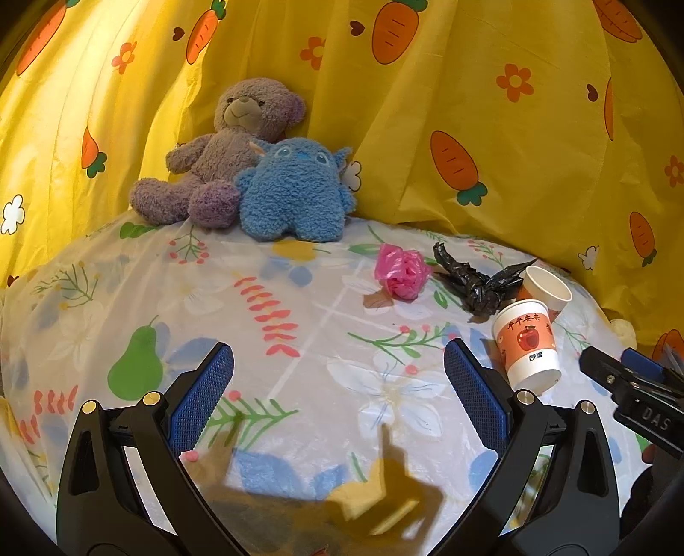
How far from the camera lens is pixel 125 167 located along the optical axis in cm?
38.1

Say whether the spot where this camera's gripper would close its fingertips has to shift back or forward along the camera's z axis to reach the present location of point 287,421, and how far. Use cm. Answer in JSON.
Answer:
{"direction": "forward", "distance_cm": 2.9}

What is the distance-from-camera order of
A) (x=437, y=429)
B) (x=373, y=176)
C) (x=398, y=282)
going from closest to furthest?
(x=437, y=429) < (x=398, y=282) < (x=373, y=176)

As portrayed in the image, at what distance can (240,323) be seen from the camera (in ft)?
0.772

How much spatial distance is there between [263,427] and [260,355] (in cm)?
6.9

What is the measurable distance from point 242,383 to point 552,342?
0.276 meters

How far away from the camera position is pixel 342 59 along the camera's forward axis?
34.8 cm

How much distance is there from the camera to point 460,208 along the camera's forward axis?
48.1cm

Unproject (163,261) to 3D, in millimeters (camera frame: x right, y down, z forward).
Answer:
(-227, -14, 282)

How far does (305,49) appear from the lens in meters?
0.399

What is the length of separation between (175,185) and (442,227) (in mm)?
527

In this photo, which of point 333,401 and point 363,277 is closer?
point 333,401

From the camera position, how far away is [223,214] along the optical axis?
1.171 ft

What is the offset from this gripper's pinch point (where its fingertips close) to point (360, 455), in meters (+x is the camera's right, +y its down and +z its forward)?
(0.015, 0.088, 0.013)

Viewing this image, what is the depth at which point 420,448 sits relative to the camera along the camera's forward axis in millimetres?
150

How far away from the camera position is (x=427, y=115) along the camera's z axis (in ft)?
1.075

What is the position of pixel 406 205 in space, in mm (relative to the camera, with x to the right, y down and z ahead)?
(117, -115, 429)

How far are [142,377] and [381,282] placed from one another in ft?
0.944

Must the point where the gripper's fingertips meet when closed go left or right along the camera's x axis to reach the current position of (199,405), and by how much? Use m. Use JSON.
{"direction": "left", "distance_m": 0.050}

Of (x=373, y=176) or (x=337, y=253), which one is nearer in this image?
(x=337, y=253)

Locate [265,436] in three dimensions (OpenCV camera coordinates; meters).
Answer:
(-0.049, 0.111, 0.146)

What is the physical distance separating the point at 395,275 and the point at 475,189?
0.337 meters

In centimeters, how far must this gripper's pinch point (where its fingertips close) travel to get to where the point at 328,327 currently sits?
12.1

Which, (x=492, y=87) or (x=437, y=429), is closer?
(x=437, y=429)

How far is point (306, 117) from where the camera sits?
0.482 meters

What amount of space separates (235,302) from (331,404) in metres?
0.149

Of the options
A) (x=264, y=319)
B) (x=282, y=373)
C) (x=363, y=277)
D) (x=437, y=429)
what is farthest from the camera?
(x=363, y=277)
